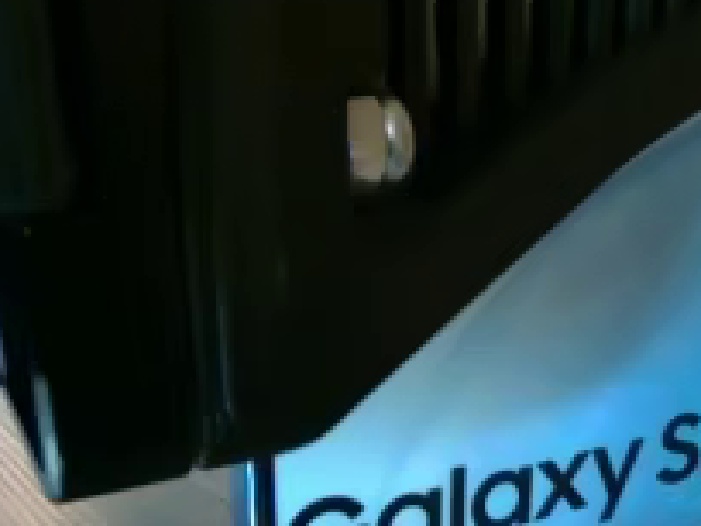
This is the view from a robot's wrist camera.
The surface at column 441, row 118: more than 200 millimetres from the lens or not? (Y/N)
N.
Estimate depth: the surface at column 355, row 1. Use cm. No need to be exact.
Roughly 7 centimetres.
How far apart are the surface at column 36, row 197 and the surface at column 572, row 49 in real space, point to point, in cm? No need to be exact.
Approximately 5 centimetres.
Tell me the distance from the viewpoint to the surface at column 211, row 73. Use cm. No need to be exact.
About 7 centimetres.
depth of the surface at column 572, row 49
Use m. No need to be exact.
Close to 0.09 metres.
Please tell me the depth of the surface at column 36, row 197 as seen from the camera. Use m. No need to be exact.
Roughly 0.06 metres from the viewpoint.
